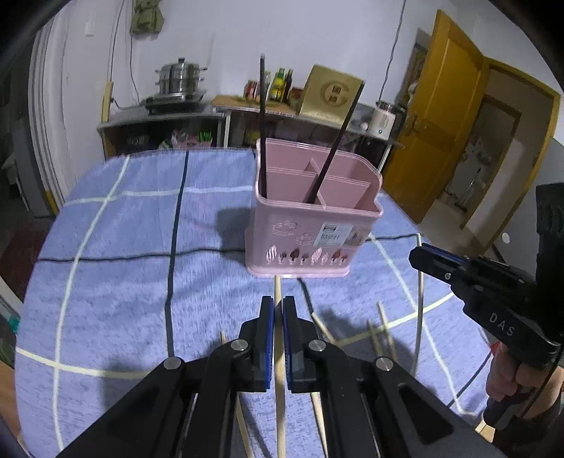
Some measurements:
### What is the depth value of the spot at pixel x=271, y=155?
A. 25.0 centimetres B. 41.9 centimetres
A

### Camera distance of the spot at pixel x=442, y=142?
A. 68.2 centimetres B. 123.8 centimetres C. 408.0 centimetres D. 224.8 centimetres
B

### Estimate how far from the lens the spot at pixel x=330, y=192 is.
A. 15.2 centimetres B. 25.0 centimetres C. 9.2 centimetres
B

### Compared with the spot at pixel x=216, y=276, is the spot at pixel x=207, y=88 closer to the camera?
A. No B. Yes
A

### What's the camera depth reading for the spot at pixel x=213, y=383?
A. 5.8 centimetres B. 9.0 centimetres
A

### What's the range from the camera to the spot at pixel x=240, y=317?
A. 22.4 centimetres B. 39.7 centimetres
A

